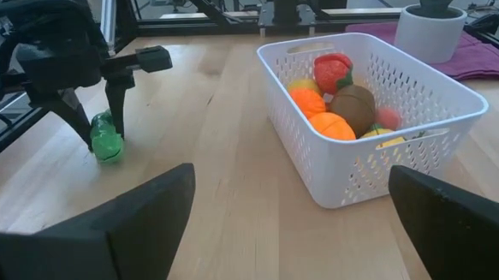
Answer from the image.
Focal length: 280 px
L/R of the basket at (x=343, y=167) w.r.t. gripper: right
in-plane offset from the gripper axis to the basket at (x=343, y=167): right 4.8 centimeters, down 3.9 centimeters
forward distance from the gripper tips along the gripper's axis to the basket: 9.0 centimeters
